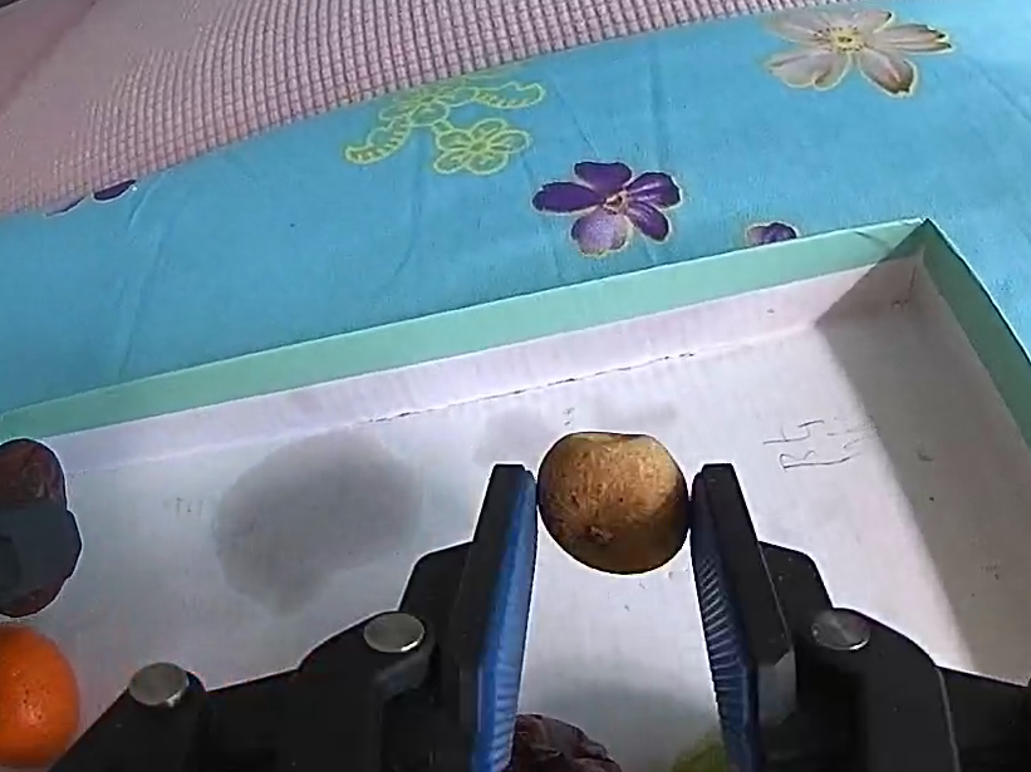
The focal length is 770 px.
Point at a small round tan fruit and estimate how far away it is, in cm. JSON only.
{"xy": [614, 502], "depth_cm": 11.6}
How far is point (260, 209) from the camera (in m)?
0.28
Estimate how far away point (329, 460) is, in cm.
19.3
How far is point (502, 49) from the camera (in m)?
0.35
